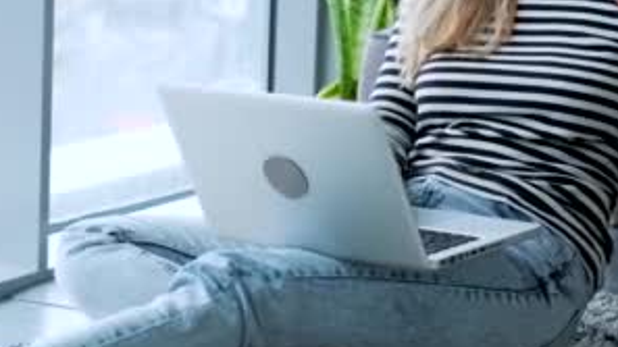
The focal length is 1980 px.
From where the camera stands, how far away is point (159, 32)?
3930 mm

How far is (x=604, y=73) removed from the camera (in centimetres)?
245

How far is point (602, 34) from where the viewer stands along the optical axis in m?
2.47

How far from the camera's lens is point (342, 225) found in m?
2.23

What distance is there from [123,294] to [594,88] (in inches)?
24.8

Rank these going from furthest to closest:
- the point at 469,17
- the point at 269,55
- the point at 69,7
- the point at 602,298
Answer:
the point at 269,55 → the point at 69,7 → the point at 602,298 → the point at 469,17

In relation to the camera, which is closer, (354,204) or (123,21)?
(354,204)

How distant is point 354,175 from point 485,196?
34cm

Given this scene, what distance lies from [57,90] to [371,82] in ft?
2.95

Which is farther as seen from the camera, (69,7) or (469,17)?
(69,7)

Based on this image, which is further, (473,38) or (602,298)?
(602,298)

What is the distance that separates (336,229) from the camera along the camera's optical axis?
7.35 ft

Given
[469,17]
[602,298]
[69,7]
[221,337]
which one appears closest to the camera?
[221,337]

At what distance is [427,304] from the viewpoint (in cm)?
227

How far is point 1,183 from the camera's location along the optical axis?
3.15 meters

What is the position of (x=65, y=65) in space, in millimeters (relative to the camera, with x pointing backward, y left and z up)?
(-3613, 445, 198)

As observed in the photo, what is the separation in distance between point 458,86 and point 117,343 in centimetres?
68

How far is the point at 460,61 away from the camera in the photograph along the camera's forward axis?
8.35 feet

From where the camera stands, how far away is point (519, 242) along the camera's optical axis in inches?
92.3

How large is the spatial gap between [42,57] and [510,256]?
3.40 feet

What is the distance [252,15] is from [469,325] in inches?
81.6

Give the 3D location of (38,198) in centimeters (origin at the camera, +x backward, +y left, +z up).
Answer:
(-314, 43, -4)

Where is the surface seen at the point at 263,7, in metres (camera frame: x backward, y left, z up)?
(-4.31, 0.10, 0.36)
